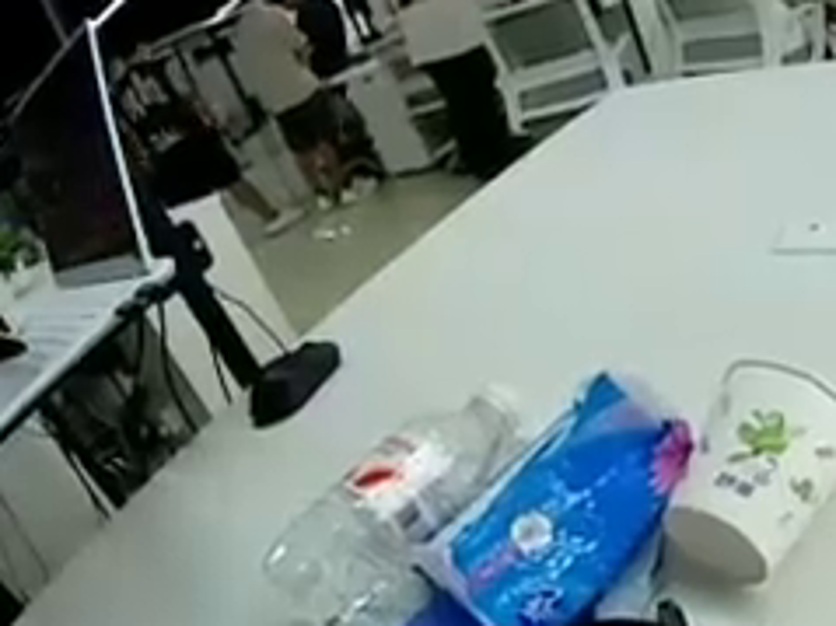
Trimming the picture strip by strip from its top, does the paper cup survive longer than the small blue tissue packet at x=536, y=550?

no

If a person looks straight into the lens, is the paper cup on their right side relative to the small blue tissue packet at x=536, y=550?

no

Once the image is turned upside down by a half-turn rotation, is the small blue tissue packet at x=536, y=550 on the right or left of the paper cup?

right

